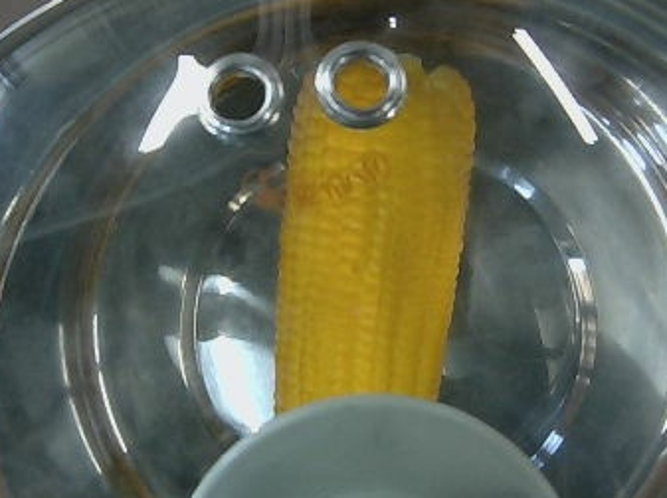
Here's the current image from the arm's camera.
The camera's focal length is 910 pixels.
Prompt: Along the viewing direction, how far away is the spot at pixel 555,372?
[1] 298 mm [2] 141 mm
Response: 1

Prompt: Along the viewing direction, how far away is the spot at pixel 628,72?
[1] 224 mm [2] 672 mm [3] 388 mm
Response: 1

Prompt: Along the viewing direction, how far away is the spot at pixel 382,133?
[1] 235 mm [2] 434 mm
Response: 1

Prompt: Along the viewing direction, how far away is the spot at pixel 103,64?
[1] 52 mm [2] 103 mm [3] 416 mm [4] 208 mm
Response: 4

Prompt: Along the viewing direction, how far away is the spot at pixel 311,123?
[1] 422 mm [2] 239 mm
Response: 2

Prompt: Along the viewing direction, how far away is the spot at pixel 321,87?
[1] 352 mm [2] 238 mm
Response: 2

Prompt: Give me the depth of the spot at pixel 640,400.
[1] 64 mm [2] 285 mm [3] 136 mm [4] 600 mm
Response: 2

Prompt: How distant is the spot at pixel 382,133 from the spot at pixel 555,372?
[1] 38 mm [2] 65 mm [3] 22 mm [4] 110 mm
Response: 4

